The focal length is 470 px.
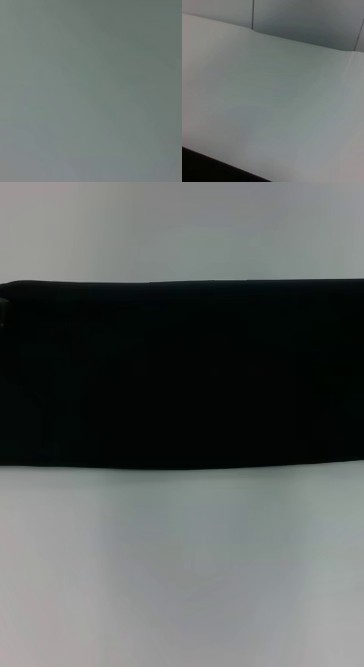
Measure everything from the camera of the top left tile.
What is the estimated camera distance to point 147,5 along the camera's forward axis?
2.002ft

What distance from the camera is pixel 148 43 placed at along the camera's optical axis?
532mm

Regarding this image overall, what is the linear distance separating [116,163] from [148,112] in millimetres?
72

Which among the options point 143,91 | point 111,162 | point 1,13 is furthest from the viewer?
point 1,13

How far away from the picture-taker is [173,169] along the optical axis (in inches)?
14.77

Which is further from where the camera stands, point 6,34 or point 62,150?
point 6,34

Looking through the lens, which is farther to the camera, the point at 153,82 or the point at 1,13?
the point at 1,13

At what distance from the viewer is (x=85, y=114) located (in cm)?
42.6

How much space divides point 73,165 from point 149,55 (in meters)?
0.184

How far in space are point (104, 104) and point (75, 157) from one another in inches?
2.96

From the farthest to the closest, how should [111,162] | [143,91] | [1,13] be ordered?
[1,13]
[143,91]
[111,162]

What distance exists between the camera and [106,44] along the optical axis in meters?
0.528

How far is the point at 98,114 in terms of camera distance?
427 mm

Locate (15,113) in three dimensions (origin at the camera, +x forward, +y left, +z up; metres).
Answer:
(0.424, 0.068, -0.021)

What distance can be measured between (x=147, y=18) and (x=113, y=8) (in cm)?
4.8

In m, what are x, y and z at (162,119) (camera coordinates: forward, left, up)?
(0.424, -0.063, -0.026)

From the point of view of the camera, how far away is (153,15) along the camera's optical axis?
588mm

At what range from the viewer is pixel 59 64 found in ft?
1.610

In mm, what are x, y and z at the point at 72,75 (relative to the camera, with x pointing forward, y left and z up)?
(476, 19, 16)

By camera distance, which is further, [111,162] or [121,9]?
[121,9]

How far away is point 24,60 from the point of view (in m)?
0.496

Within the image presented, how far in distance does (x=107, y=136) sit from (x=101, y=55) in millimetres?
129

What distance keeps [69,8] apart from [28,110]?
0.215 meters
